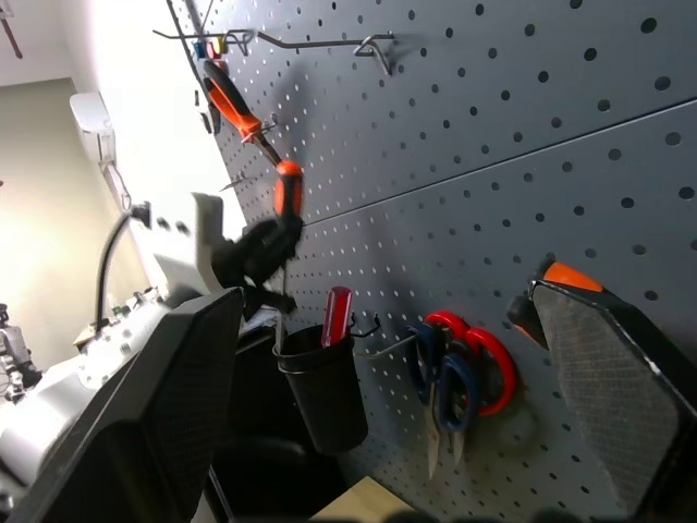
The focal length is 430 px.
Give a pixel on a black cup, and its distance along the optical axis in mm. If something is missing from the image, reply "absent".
(321, 386), 408 millimeters
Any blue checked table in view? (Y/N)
N
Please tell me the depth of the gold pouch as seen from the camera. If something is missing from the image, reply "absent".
absent
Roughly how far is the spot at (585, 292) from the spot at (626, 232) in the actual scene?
148 millimeters
